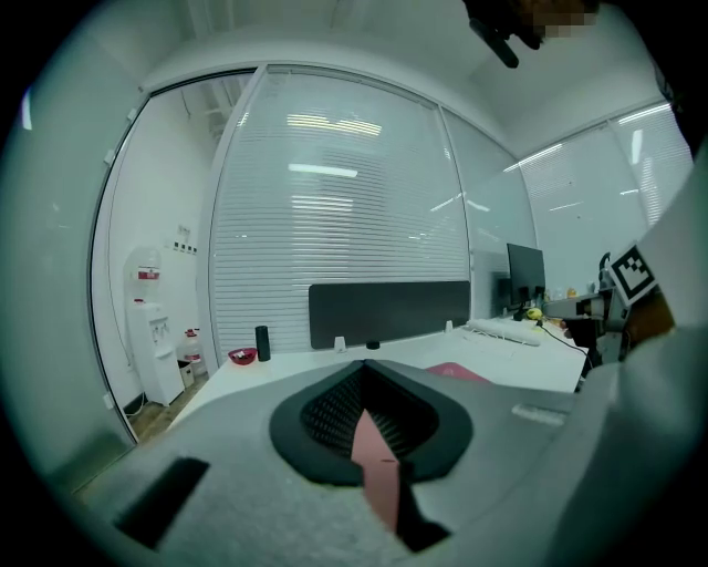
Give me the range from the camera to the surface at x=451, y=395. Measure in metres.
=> 0.057 metres or so.
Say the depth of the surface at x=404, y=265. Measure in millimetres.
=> Depth: 715 millimetres.
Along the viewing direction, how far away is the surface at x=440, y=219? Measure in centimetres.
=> Somewhere near 78.5 centimetres.
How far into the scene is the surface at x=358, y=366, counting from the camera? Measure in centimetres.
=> Its depth is about 10.0 centimetres.
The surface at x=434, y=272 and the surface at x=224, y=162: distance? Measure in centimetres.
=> Roughly 105.4 centimetres.
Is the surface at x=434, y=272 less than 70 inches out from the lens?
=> yes
